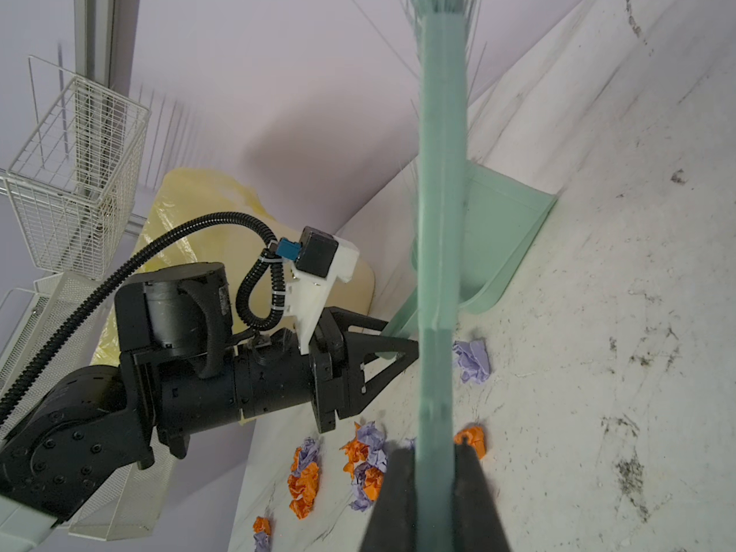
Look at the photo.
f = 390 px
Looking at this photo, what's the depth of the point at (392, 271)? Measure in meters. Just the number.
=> 0.515
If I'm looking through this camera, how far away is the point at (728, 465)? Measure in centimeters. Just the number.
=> 16.5
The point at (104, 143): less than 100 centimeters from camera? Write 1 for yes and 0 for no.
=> 1
